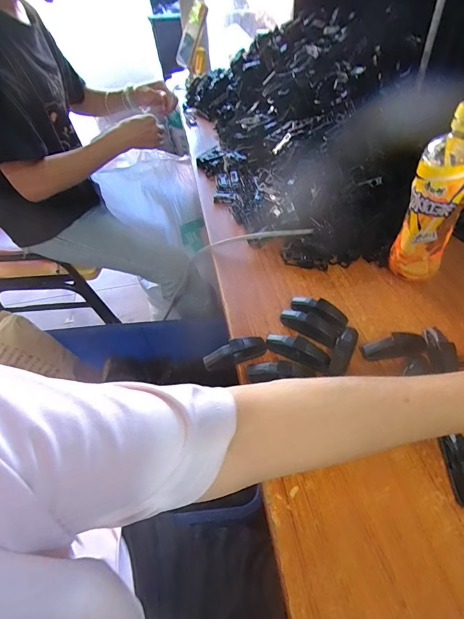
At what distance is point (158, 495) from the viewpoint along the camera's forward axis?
9.00 inches

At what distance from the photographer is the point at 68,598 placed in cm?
21.4

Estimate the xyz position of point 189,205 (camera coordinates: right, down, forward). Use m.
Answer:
(-0.119, -0.294, 1.000)

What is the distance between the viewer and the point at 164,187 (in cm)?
89.8

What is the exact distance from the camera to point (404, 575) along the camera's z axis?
11.27 inches

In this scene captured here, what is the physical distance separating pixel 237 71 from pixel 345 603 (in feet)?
3.56

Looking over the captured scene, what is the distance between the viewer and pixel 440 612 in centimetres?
26.9

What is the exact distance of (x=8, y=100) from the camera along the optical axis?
0.60 m

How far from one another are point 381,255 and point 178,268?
48.0 centimetres

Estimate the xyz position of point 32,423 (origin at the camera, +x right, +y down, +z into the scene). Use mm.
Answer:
(-93, 52, 176)

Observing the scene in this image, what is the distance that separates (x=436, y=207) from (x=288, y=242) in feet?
0.68

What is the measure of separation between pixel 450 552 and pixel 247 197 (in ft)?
1.81

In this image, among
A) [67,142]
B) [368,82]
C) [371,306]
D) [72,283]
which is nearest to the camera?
[371,306]

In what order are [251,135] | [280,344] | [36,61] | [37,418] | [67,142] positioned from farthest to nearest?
[67,142] > [251,135] > [36,61] > [280,344] > [37,418]

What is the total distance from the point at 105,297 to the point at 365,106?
3.703 feet

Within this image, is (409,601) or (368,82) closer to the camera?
(409,601)

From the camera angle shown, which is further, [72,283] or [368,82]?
[72,283]

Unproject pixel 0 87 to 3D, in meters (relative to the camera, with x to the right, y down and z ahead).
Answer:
(-0.373, -0.360, 0.580)

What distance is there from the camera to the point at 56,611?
0.21 metres

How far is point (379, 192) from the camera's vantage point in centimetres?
54.6

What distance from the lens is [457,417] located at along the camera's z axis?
27.6cm

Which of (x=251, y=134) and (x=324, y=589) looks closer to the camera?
(x=324, y=589)

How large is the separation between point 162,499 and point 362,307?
0.34 meters
